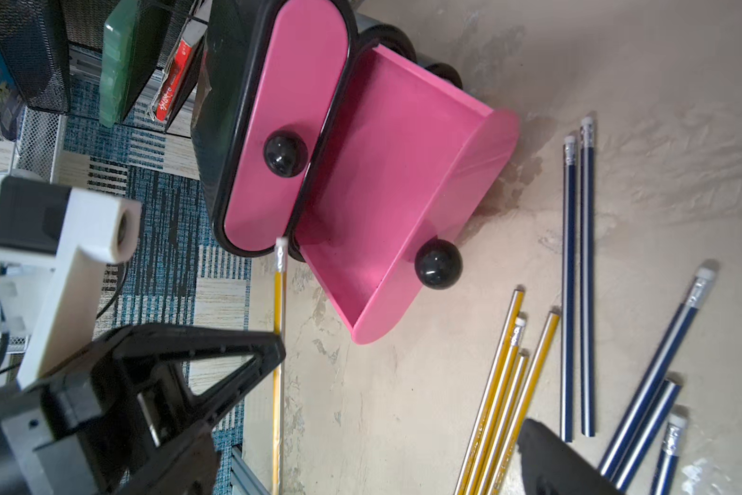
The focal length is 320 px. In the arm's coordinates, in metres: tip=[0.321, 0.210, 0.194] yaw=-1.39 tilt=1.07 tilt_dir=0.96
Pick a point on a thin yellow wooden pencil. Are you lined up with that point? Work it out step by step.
Thin yellow wooden pencil: pixel (518, 292)
Spot straight below the gripper: (590, 387)
Offset right in the picture ≈ -0.039 m
Offset up in the picture ≈ 0.059 m
Picture right, in the arm's axes = (cos(yaw), sin(yaw)) = (cos(-1.39), sin(-1.39)) = (0.180, -0.984)
Picture up, in the arm's axes = (-sin(yaw), cos(yaw)) = (0.984, 0.180)
Move = offset right * picture right + offset up * picture up = -0.039 * (0.180, -0.984) + 0.059 * (0.984, 0.180) = (0.051, 0.049) m
New position = tip + move = (0.321, 0.210) + (0.051, 0.049) = (0.372, 0.259) m
Length of the move = sqrt(0.051^2 + 0.049^2) = 0.071 m
Lined up (within 0.02 m)? 0.071 >= 0.02, so no
